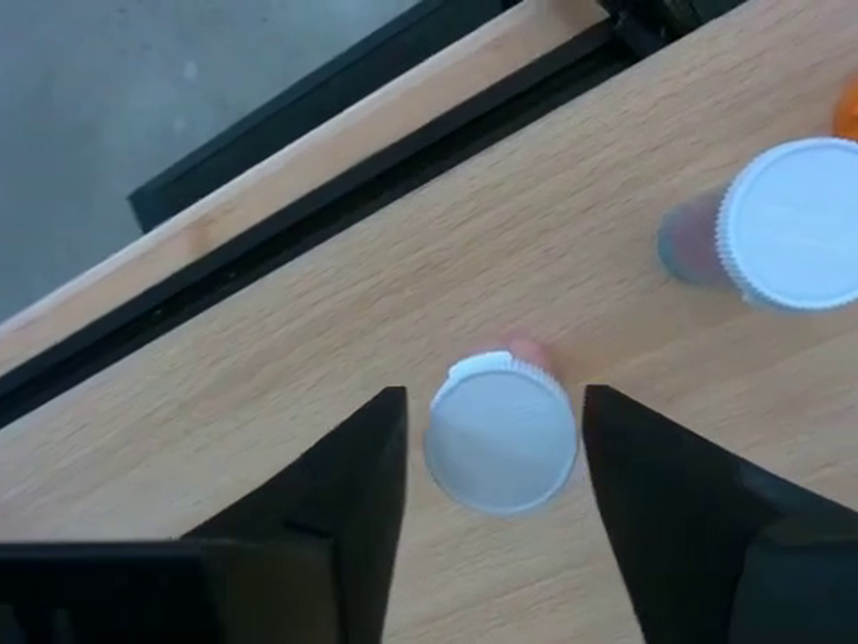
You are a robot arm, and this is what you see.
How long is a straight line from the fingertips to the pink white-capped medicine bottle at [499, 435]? Roughly 0.4 inches
